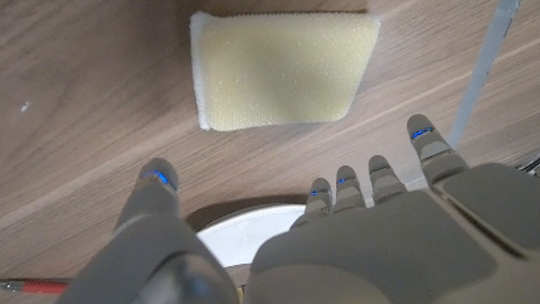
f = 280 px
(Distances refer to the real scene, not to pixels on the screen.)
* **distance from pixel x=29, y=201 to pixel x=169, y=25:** 18.6 centimeters
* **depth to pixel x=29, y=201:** 22.4 centimeters
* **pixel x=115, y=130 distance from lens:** 18.7 centimeters
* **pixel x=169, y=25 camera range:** 13.9 centimeters
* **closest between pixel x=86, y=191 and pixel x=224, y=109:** pixel x=224, y=109
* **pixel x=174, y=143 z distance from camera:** 21.4 centimeters
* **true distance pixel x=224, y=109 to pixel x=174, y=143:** 6.4 centimeters
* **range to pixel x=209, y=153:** 23.7 centimeters
